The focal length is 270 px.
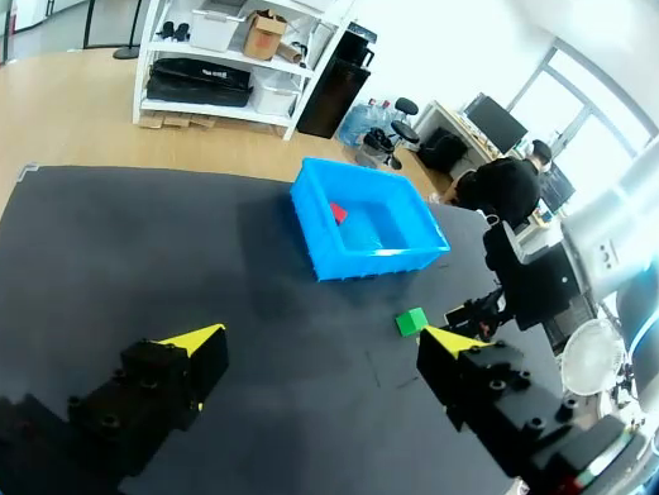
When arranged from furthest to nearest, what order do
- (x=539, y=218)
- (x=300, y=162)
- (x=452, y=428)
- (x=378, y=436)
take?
1. (x=539, y=218)
2. (x=300, y=162)
3. (x=452, y=428)
4. (x=378, y=436)

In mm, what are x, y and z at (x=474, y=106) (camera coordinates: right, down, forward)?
(1452, -1356, 2072)

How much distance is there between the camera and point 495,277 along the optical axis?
1.977ft

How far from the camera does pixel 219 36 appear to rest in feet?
3.233

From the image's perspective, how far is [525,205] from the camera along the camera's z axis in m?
1.416

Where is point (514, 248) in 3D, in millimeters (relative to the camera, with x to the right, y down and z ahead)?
(185, 4, 220)

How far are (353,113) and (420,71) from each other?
85.0 cm

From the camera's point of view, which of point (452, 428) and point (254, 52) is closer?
point (452, 428)

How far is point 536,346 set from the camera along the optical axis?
1.748 feet

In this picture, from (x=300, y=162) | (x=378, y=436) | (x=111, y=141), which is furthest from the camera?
(x=300, y=162)

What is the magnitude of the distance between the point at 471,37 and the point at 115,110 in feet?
10.488

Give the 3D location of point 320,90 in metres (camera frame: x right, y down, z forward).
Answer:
(-0.059, -1.145, 1.709)

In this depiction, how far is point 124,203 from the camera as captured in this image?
0.835ft

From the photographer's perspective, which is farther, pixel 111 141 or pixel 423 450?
pixel 111 141

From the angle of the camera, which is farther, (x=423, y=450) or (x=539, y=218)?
(x=539, y=218)

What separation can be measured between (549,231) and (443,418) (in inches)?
116.06

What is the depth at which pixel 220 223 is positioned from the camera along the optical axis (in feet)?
1.050

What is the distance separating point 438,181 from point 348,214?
8.700 ft

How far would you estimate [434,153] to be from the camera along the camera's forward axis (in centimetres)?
265.3

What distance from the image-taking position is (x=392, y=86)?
2.101 metres

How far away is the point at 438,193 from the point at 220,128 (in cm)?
209.2

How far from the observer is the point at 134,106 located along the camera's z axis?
114.9 cm

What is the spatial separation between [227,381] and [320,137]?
214.6 centimetres
